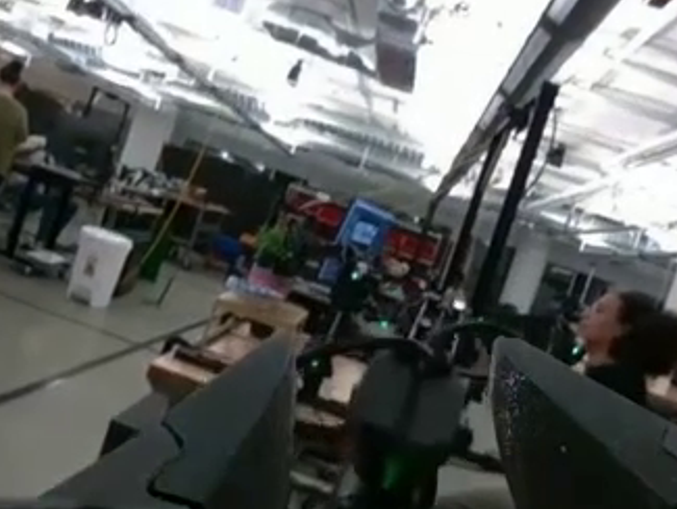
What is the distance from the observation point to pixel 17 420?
336.9 cm

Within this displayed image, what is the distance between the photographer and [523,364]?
0.307 feet

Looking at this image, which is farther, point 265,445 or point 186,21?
point 186,21

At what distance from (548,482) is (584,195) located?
19.384ft

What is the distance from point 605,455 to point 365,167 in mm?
6008

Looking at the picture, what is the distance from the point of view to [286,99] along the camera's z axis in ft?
19.950

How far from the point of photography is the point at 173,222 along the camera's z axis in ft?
20.207

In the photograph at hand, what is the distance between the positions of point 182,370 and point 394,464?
157.0 centimetres

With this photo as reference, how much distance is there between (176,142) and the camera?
245.54 inches

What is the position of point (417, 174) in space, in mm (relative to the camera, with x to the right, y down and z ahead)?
(696, -708, 5946)

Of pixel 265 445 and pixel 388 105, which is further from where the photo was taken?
pixel 388 105

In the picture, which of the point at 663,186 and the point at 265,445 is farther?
the point at 663,186

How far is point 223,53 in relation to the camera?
19.855 feet

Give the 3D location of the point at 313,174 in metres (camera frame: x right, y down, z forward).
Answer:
(-0.226, -0.726, 6.105)

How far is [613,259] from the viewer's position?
558.1 cm

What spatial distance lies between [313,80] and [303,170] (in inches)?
31.61

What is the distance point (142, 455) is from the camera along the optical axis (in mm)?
66

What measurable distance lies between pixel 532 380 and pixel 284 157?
20.196 feet

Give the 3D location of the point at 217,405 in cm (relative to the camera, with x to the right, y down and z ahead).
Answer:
(-1.4, 1.7, 7.8)

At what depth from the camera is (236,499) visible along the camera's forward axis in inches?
2.58

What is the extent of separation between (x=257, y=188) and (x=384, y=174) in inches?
45.56
